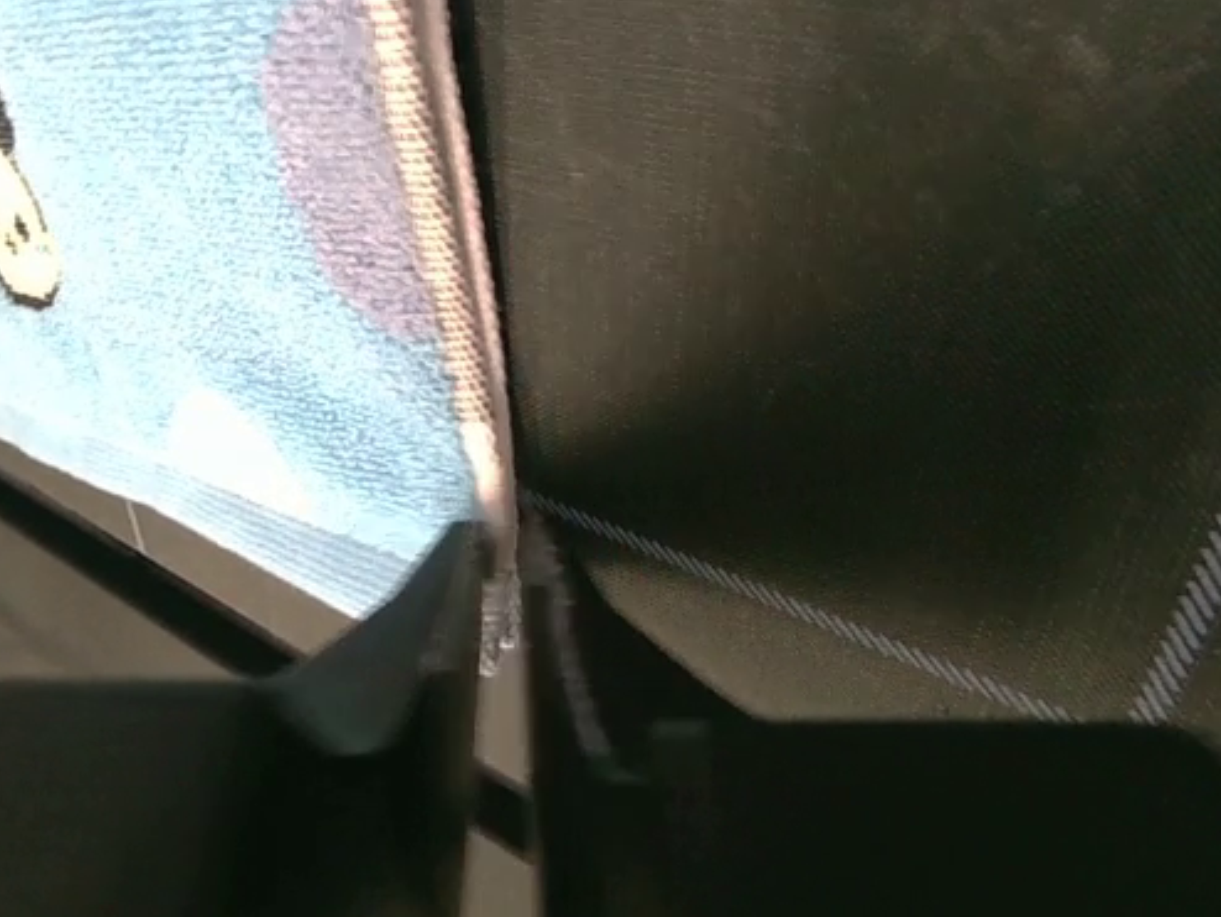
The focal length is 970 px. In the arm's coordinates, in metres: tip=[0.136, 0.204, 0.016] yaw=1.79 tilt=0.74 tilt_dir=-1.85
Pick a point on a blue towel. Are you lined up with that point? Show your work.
Blue towel: pixel (82, 90)
Where the gripper would land if lowered straight down: (514, 534)
Offset right in the image ≈ -0.085 m
Offset up in the image ≈ 0.058 m
Image right, in the arm's axes = (cos(yaw), sin(yaw)) = (cos(1.79), sin(1.79)) = (-0.217, 0.976)
Image up, in the arm's axes = (-sin(yaw), cos(yaw)) = (-0.976, -0.217)
Move = offset right · image right + offset up · image up = -0.085 · (-0.217, 0.976) + 0.058 · (-0.976, -0.217) = (-0.038, -0.096) m
Target = tip + move = (0.136, 0.204) + (-0.038, -0.096) = (0.098, 0.108) m
Length of the move = √((-0.038)² + (-0.096)²) = 0.103 m
Lined up (within 0.02 m)? 0.103 ≥ 0.02, so no
